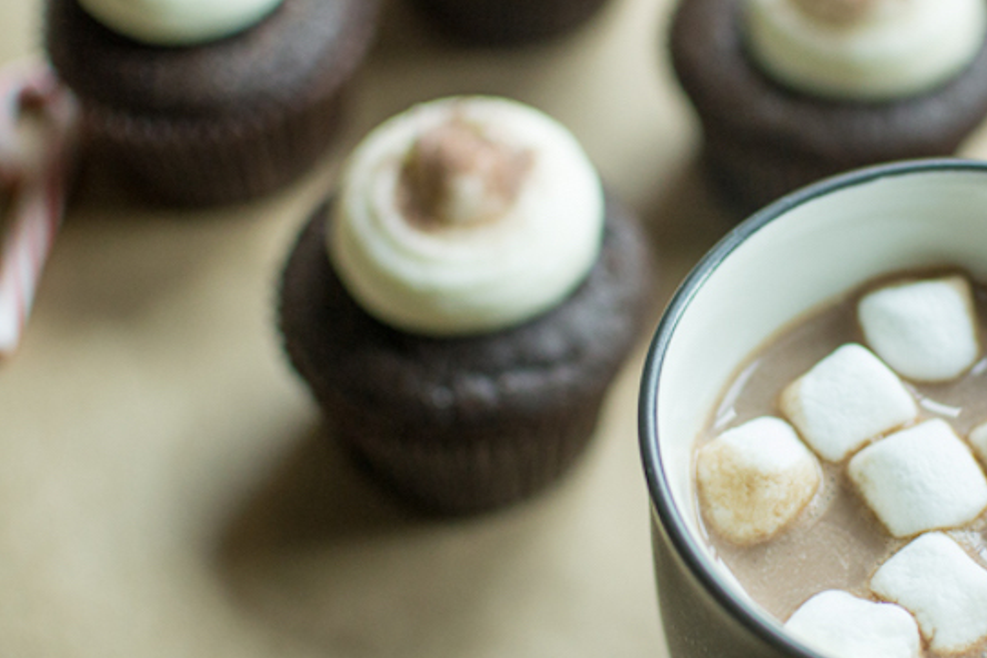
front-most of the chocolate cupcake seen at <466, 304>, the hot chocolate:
hot chocolate
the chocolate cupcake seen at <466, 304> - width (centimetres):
6.0
